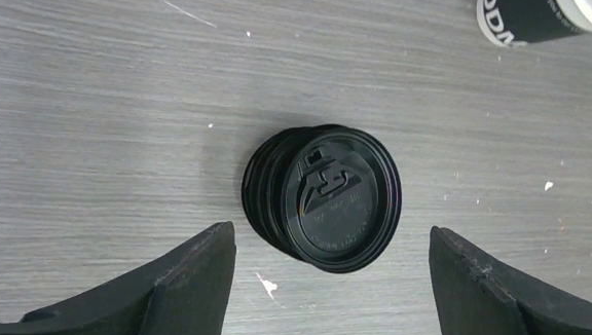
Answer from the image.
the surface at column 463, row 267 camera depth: 10.4 centimetres
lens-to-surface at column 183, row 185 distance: 32.3 centimetres
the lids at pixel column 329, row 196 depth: 28.8 centimetres
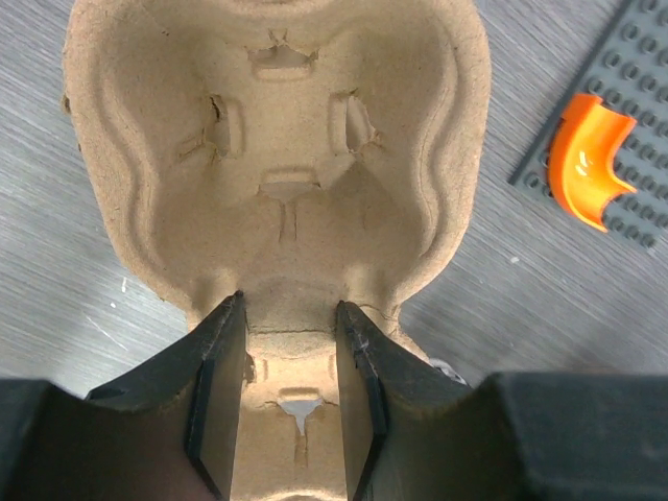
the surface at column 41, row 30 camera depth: 21.8 centimetres
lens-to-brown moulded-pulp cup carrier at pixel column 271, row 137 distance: 14.9 centimetres
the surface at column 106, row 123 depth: 11.0 centimetres
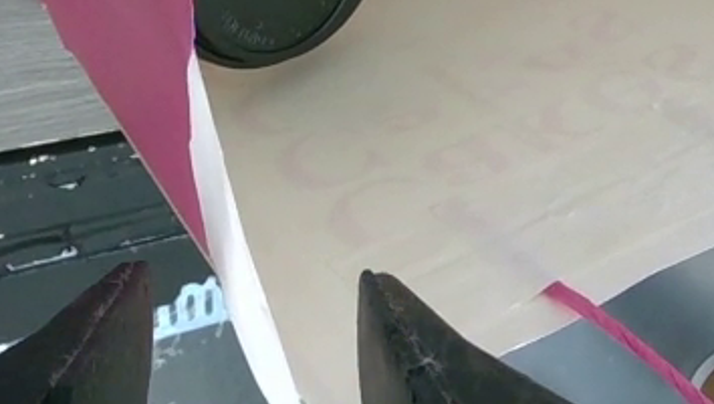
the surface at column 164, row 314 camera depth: 48.4 centimetres
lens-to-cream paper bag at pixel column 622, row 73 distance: 27.7 centimetres
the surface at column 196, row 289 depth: 48.5 centimetres
